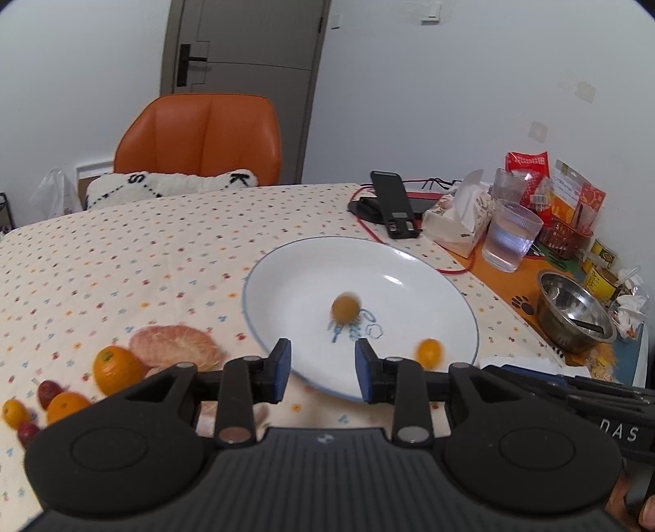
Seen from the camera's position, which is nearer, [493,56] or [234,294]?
[234,294]

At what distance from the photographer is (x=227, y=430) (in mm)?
61

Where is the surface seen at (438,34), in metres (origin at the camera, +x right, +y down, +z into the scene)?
(0.417, -0.880, 0.803)

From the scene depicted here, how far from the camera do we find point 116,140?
1.21 meters

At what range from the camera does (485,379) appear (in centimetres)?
8.4

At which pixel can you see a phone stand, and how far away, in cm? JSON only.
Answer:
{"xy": [395, 204], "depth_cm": 46.3}

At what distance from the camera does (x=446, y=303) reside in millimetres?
286

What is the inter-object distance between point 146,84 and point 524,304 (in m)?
1.74

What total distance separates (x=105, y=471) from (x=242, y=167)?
76.6 centimetres

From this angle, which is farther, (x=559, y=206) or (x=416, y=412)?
(x=559, y=206)

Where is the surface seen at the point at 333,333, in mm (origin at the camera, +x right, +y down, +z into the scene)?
(8, 52, 264)

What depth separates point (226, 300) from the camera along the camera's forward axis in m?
0.28

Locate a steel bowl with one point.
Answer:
(573, 315)

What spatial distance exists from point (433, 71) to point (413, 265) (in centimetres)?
97.1

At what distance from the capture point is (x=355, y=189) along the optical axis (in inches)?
23.72

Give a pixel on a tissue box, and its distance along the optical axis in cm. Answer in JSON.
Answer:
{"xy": [459, 217], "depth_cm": 40.9}

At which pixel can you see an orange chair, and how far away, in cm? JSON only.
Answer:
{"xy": [204, 134], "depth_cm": 72.6}

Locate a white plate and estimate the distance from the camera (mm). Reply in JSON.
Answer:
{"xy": [409, 278], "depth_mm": 320}

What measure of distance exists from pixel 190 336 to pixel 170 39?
1619 mm

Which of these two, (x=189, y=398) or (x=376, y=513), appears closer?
(x=376, y=513)

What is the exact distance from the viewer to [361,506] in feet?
0.13

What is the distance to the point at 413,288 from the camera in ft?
1.03
